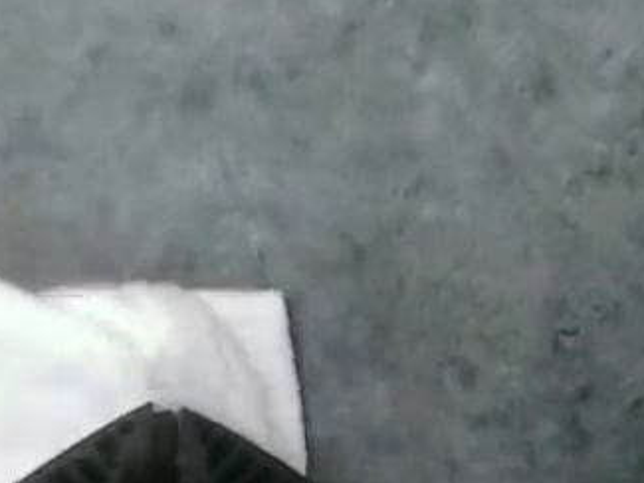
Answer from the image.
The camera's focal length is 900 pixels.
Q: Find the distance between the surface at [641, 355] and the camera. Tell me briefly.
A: Maybe 13.1 cm.
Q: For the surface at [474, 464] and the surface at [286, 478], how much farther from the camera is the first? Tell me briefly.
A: Around 2.1 cm deeper.
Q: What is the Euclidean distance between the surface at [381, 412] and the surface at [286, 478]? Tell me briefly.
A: About 2.3 cm apart.
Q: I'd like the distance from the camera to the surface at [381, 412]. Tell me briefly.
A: Approximately 13.0 cm.
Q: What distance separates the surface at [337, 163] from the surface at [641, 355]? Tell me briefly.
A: Just about 5.1 cm.
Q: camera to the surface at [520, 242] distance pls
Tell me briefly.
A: Close to 12.6 cm.
